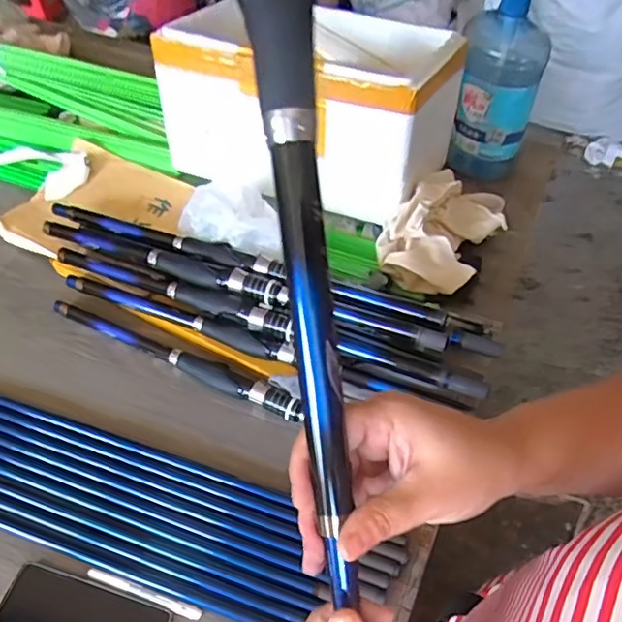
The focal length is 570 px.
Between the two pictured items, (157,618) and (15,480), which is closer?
(157,618)

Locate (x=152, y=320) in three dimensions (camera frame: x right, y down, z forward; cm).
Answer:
(-19.4, 2.1, 72.9)

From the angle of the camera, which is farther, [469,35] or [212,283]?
[469,35]

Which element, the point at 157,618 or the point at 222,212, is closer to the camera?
the point at 157,618

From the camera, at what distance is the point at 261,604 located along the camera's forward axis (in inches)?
19.71

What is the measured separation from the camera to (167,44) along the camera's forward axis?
0.753 metres

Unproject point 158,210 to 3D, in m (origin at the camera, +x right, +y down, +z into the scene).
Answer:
(-0.206, -0.122, 0.841)

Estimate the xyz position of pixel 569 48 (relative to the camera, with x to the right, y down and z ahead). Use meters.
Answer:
(0.893, -0.853, 2.183)

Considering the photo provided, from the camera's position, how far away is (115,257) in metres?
0.752

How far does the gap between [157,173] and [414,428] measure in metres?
0.702

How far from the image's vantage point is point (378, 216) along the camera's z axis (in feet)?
2.479

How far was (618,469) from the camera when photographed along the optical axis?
1.029 feet

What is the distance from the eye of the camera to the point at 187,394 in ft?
2.208

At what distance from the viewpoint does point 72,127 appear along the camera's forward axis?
96.8 centimetres

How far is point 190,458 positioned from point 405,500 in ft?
1.356

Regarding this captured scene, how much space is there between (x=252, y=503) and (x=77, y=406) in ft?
0.794

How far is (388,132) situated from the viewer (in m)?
0.694

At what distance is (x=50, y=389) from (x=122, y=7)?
2.202 meters

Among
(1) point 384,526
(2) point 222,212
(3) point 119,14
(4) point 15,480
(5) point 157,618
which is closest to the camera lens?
(1) point 384,526

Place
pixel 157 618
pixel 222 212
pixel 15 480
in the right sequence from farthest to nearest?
pixel 222 212 → pixel 15 480 → pixel 157 618

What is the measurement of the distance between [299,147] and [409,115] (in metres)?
0.463

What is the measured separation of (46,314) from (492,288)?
1.893 feet

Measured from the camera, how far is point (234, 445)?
0.620 meters
